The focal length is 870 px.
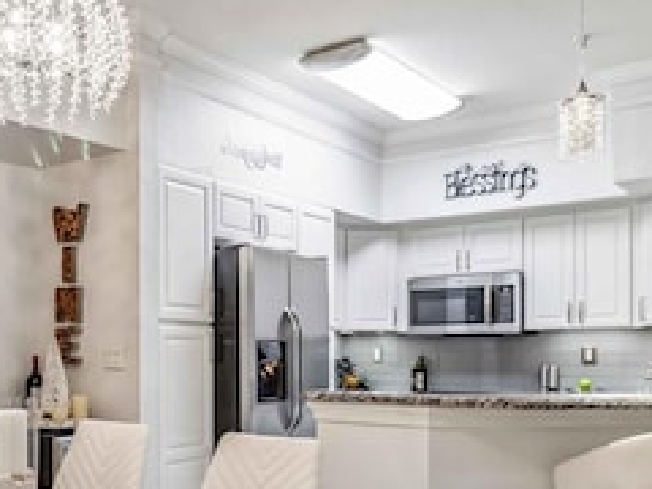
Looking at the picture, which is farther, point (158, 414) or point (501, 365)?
point (501, 365)

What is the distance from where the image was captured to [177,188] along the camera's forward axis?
430 centimetres

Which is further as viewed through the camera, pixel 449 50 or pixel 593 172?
pixel 593 172

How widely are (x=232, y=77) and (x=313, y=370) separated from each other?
1.67m

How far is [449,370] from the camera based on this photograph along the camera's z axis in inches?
263

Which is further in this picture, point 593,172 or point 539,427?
point 593,172

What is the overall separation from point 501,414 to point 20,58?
6.26 ft

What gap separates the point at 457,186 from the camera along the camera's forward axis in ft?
20.5

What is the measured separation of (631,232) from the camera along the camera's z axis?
597 centimetres

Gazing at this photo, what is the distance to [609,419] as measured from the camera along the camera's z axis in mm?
3093

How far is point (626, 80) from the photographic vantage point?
5.33 metres

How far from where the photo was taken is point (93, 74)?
8.54 ft

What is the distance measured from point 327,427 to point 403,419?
31 centimetres

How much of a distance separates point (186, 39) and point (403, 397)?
2.23 metres

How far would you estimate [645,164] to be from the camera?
209 inches

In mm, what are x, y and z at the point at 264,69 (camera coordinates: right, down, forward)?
(-351, -922, 4849)

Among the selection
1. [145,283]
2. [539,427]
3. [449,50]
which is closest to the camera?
[539,427]

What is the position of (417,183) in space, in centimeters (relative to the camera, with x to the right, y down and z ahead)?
(58, -39, 637)

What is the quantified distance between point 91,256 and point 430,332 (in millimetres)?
3017

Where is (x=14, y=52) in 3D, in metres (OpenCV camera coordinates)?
(-0.87, -0.54, 2.41)

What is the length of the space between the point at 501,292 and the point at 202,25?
295 cm

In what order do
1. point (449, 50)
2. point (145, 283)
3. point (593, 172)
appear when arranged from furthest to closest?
point (593, 172), point (449, 50), point (145, 283)

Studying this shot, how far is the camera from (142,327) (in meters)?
3.94
